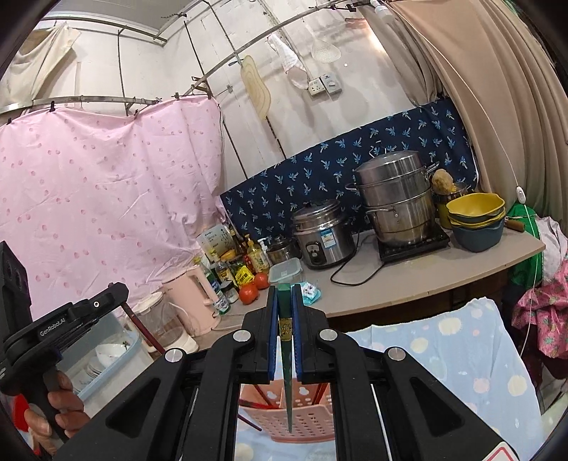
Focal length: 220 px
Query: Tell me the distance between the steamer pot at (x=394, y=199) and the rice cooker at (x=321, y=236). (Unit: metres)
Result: 0.333 metres
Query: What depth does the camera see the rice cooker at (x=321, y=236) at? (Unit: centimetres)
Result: 88.5 centimetres
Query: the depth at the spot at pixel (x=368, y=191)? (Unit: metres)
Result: 0.730 metres
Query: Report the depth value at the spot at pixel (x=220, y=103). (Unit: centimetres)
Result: 120.3 centimetres
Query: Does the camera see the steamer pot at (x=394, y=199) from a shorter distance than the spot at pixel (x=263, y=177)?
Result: yes
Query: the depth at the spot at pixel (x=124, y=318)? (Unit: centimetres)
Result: 57.3 centimetres
